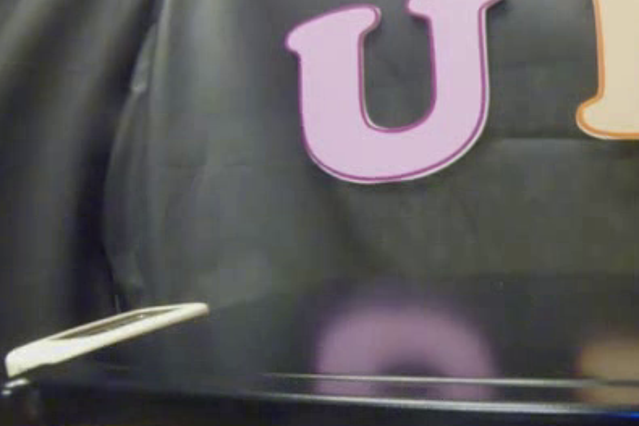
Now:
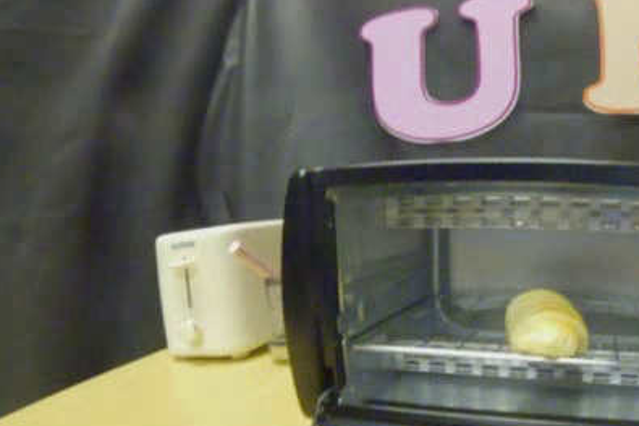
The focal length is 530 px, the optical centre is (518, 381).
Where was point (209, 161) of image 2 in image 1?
[115, 214]
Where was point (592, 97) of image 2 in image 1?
[588, 117]
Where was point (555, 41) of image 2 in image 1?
[535, 41]
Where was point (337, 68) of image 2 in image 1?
[260, 90]
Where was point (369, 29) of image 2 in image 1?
[297, 37]
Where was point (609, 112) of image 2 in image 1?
[611, 137]
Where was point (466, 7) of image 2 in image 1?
[417, 1]
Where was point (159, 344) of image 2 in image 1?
out of view
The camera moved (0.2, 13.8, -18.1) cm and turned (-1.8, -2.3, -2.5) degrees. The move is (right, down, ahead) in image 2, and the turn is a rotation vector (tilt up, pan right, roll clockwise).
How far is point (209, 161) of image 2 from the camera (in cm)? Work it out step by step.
In image 1: (115, 214)
Lens distortion: too large to triangulate
Estimated depth ≈ 81.6 cm
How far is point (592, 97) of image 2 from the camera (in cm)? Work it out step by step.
In image 1: (588, 117)
Lens distortion: too large to triangulate
Estimated depth ≈ 67.6 cm
